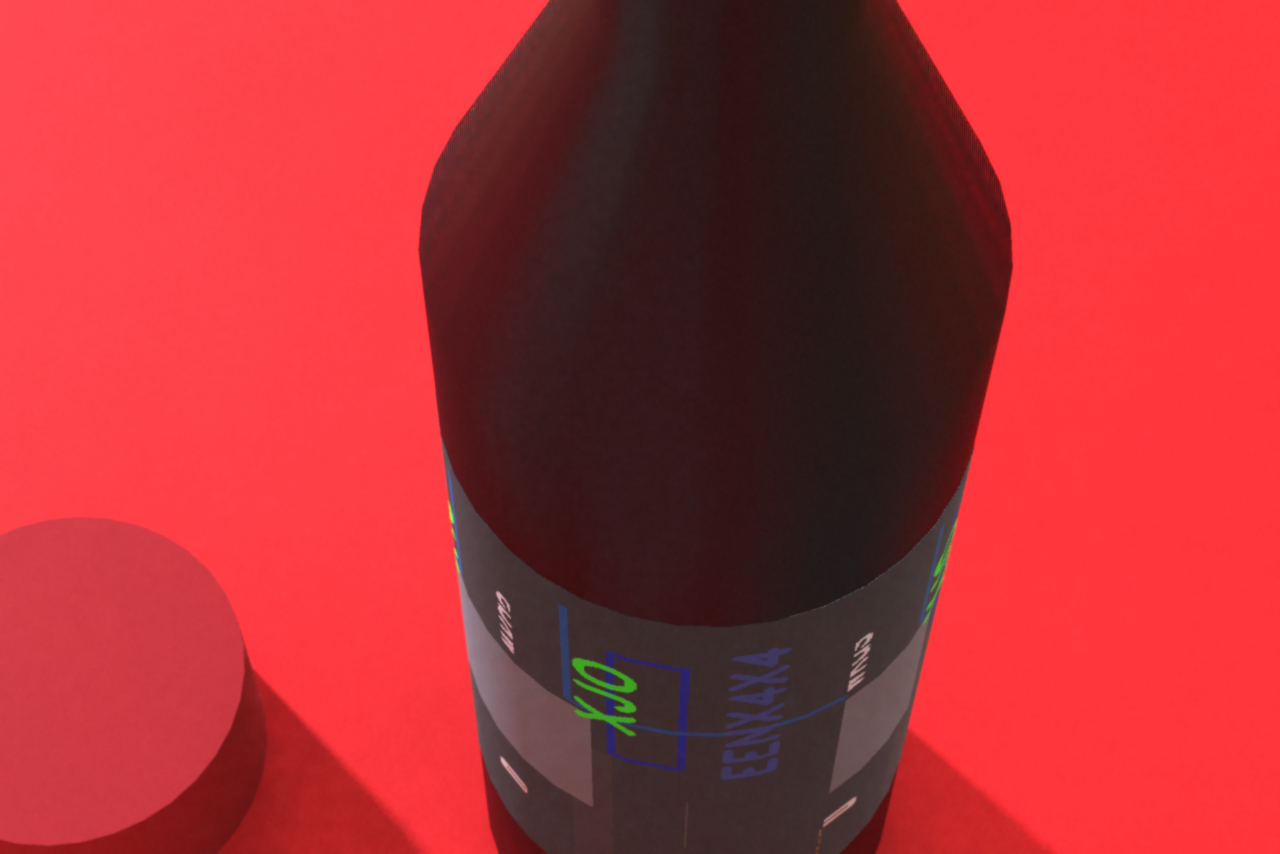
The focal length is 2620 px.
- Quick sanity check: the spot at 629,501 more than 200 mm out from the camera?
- Yes
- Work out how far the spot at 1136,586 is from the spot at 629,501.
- The distance from the spot at 1136,586 to the spot at 629,501 is 222 mm.
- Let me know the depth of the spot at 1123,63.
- The estimated depth of the spot at 1123,63 from the camera is 582 mm.
